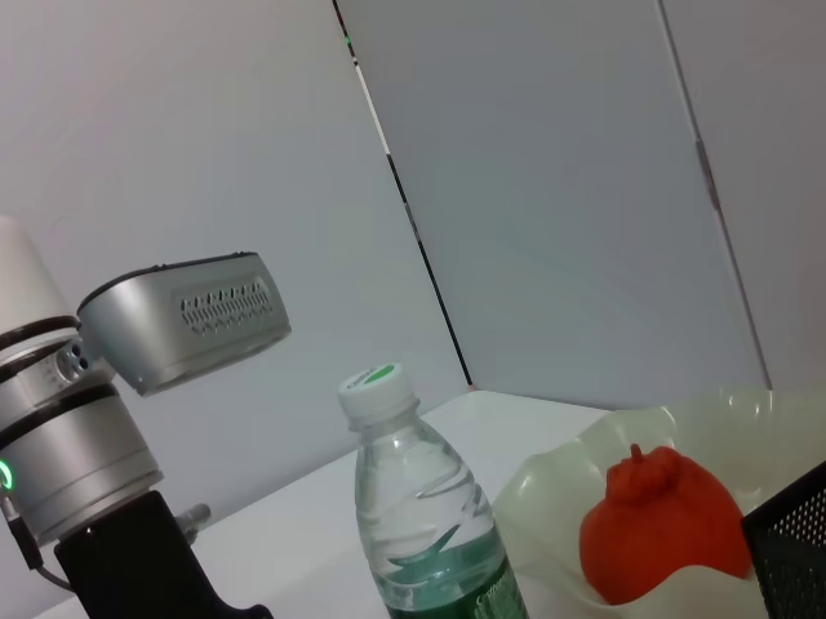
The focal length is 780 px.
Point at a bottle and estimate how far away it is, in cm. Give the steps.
Location: (426, 517)
Edge pixels: (357, 526), (478, 483)
Span in the image = √((478 - 357)² + (526 - 483)²) = 128 px
Physical span ≈ 5.6 cm
Distance = focal length · physical span / span in the image = 780 · 5.6 / 128 = 34.1 cm
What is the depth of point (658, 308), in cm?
61.1
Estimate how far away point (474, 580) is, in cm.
33.4
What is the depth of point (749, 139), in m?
0.489
